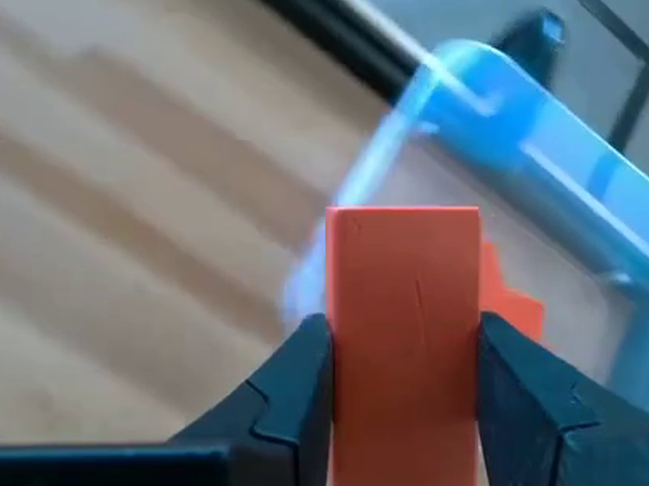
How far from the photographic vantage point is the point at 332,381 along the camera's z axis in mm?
95

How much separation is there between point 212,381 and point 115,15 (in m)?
0.174

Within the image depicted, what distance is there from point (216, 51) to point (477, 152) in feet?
0.470

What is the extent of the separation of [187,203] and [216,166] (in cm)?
2.2

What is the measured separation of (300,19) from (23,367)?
8.04 inches

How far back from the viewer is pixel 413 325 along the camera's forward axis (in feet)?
0.313

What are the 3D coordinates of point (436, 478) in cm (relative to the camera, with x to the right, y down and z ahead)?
(2.1, 4.4, 9.6)

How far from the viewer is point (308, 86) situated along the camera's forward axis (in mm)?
269

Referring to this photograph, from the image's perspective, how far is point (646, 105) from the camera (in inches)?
63.30

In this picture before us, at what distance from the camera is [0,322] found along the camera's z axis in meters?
0.208

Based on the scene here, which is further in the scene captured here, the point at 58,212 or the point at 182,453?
the point at 58,212

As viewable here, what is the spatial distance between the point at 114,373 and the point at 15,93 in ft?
0.412

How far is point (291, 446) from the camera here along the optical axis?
0.062 m

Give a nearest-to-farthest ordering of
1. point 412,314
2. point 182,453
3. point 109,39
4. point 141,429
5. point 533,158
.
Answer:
1. point 182,453
2. point 412,314
3. point 141,429
4. point 109,39
5. point 533,158

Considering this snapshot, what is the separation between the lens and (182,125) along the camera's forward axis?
0.802 feet

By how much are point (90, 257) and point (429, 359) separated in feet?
0.572

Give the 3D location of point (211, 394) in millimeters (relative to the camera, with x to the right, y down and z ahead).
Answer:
(-49, 66, 228)

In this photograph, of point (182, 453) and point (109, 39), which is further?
point (109, 39)

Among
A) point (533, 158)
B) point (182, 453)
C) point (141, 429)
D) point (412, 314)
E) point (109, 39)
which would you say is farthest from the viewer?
point (533, 158)

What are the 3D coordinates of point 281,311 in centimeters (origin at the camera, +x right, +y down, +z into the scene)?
(-2.0, 3.2, 24.4)

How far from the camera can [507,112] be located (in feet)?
0.784

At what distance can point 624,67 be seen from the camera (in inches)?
62.83
